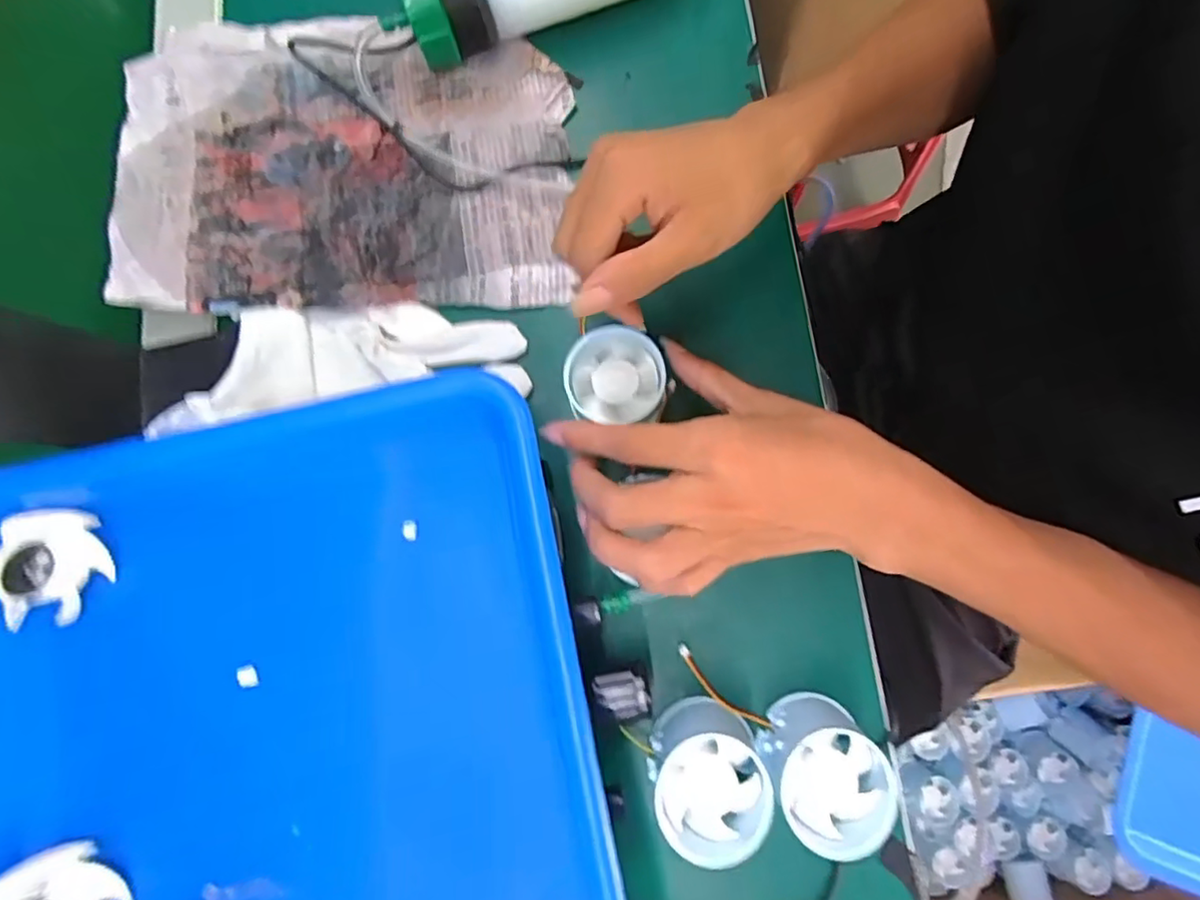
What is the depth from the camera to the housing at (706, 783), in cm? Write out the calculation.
Opposite edges: (710, 698), (710, 871)
Physical size across the view ≈ 8.5 cm
Size in pixels = 871 - 698 = 173 px
Focal length ≈ 610 px
Depth = focal length · physical size / size in pixels = 610 · 8.5 / 173 = 30.0 cm
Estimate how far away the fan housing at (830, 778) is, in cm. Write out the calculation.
Opposite edges: (806, 692), (859, 861)
Physical size across the view ≈ 8.7 cm
Size in pixels = √((859 - 806)² + (861 - 692)²) = 177 px
Depth = focal length · physical size / size in pixels = 610 · 8.7 / 177 = 30.0 cm
